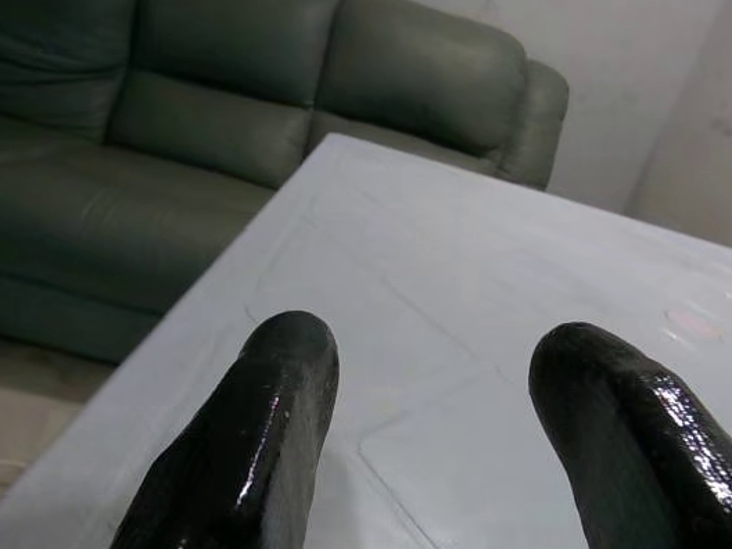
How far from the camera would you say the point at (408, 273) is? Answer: 41.1 centimeters
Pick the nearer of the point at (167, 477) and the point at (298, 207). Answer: the point at (167, 477)
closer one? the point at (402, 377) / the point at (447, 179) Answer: the point at (402, 377)
